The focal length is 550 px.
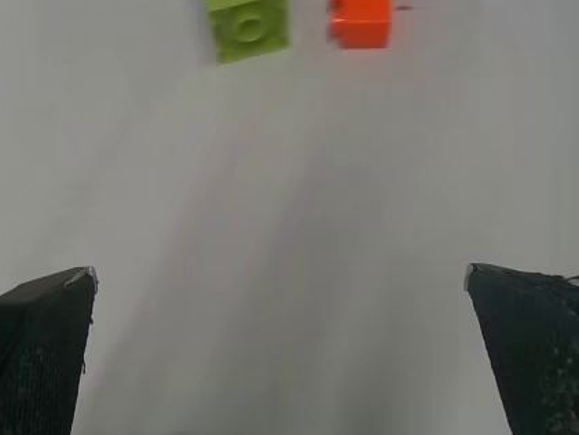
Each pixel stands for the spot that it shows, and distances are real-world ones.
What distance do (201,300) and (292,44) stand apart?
0.12 metres

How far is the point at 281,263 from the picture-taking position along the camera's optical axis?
19.3cm

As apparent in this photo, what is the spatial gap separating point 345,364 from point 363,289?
0.03m

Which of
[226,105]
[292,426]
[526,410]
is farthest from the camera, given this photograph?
[226,105]

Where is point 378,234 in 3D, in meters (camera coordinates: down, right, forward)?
(0.006, 0.031, 0.196)

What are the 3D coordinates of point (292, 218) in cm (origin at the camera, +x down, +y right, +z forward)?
(0.0, 0.1, 20.1)

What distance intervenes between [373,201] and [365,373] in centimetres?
6.2

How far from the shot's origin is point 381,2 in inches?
8.84

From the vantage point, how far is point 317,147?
8.36 inches

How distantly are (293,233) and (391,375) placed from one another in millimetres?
59

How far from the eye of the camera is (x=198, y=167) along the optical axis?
211 millimetres

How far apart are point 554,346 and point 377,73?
6.46 inches

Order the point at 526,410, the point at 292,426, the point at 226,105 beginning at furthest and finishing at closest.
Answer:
1. the point at 226,105
2. the point at 292,426
3. the point at 526,410

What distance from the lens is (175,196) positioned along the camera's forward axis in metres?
0.21

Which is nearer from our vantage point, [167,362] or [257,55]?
[167,362]

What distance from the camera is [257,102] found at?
0.728ft

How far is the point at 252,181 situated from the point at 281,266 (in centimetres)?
3.6

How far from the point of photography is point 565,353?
0.252ft

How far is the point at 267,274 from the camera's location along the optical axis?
7.55 inches

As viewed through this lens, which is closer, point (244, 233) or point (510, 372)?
point (510, 372)

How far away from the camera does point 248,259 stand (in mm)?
194

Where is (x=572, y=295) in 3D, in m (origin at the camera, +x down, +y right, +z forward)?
(0.011, 0.040, 0.080)

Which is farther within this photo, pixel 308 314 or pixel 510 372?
pixel 308 314
